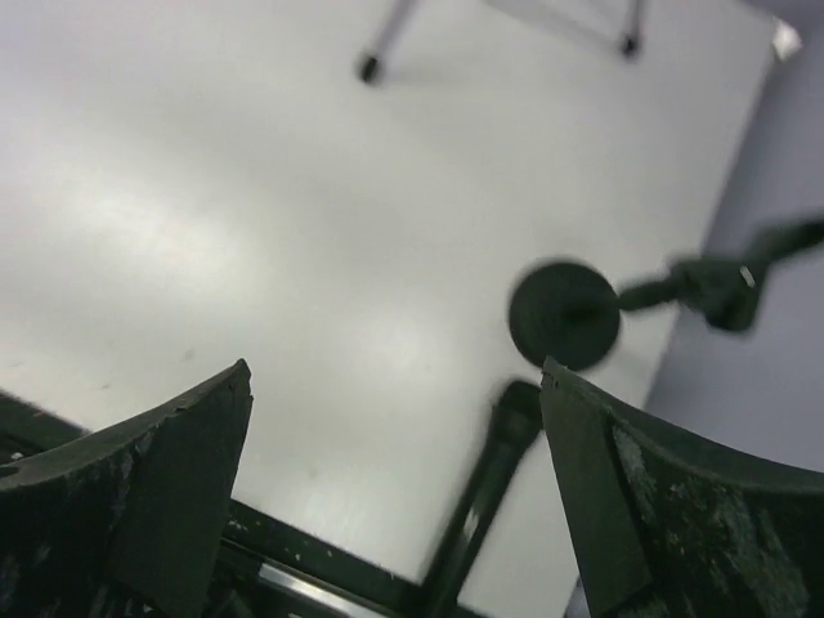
To place the short black pole at (516, 425) at the tripod leg at (384, 41), the robot would have to move it horizontally to the left in the image.
Looking at the image, the tripod leg at (384, 41) is positioned relative to the short black pole at (516, 425) in this vertical direction: up.
